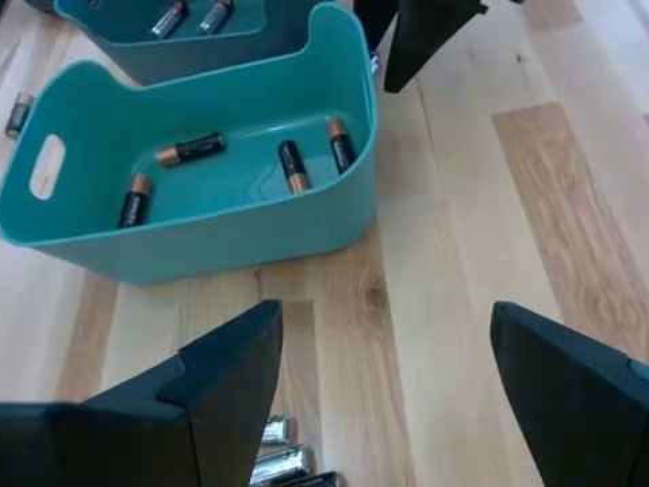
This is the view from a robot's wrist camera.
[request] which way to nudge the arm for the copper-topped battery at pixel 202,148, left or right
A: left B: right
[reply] A
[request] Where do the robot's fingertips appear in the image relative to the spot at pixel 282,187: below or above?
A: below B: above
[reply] A
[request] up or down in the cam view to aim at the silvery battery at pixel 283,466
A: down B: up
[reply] A
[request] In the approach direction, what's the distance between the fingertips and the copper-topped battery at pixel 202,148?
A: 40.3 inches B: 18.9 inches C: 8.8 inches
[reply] C
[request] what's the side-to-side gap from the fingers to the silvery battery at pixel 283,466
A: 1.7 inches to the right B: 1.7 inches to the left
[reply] B
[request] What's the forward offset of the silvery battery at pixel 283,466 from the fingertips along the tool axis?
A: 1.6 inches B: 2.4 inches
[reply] B
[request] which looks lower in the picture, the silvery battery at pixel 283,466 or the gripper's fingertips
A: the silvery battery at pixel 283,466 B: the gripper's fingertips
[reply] A
